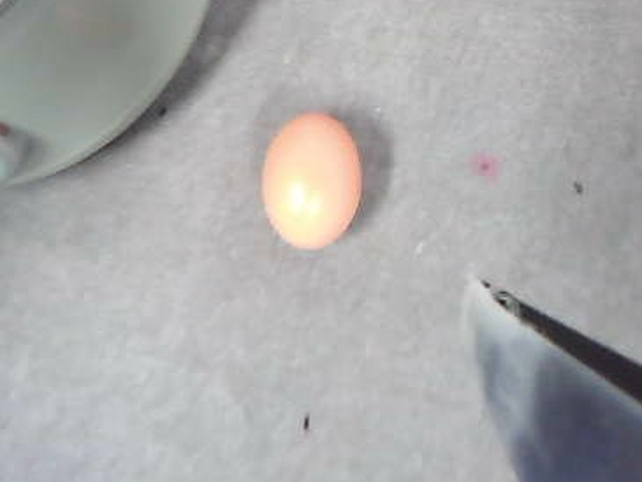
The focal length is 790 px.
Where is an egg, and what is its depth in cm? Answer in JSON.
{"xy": [312, 180], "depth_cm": 32.9}
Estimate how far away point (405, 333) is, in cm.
33.4
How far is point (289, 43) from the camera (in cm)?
39.3
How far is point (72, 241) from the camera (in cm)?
40.3
